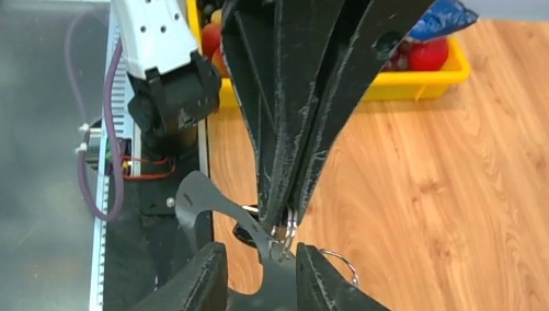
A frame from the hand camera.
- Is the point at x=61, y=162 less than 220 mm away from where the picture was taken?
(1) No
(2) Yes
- 1
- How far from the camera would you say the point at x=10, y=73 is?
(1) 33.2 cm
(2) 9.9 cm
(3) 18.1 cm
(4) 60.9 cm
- 4
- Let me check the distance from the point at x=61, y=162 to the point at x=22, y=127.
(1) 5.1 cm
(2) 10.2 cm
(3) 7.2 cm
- 3
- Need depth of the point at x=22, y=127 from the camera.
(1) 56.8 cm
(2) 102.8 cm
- 1
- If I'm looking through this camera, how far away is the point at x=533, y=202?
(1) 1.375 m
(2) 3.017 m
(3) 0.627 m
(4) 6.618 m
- 3
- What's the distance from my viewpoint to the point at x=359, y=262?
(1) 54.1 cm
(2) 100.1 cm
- 1
